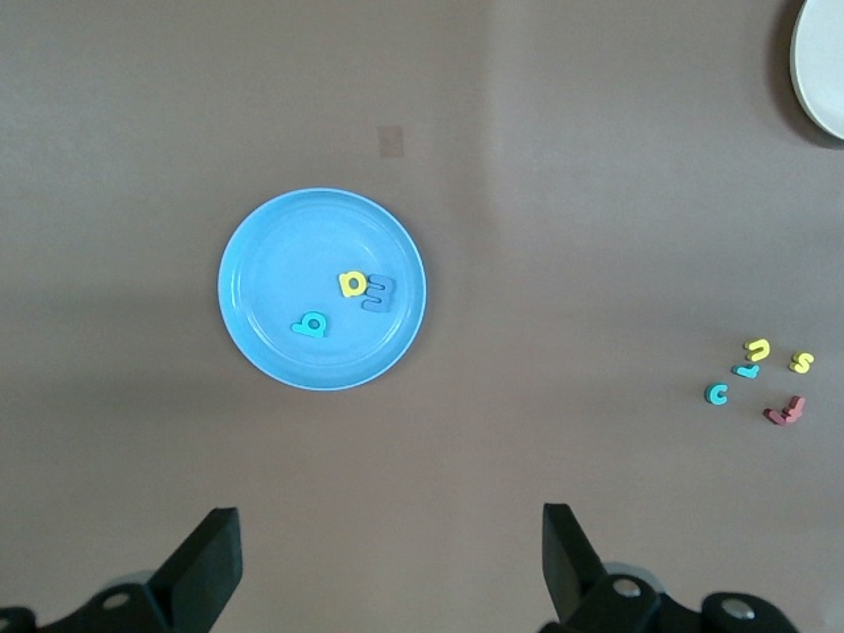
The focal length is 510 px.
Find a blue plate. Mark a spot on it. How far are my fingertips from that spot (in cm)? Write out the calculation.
Where the fingertips would meet: pixel (394, 515), depth ~ 16.4 cm
Blue plate: pixel (321, 330), depth ~ 51.7 cm
Ahead = object depth - fingertip depth = 51.7 - 16.4 = 35.3 cm
Right of the fingertips ~ -9.6 cm
Down from the fingertips ~ -5.4 cm
Straight-line distance = sqrt(ahead**2 + right**2 + down**2) = sqrt(35.3**2 + (-9.6)**2 + (-5.4)**2) = 37.0 cm
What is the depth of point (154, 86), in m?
0.466
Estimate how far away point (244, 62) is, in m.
0.470
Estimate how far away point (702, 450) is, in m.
0.606
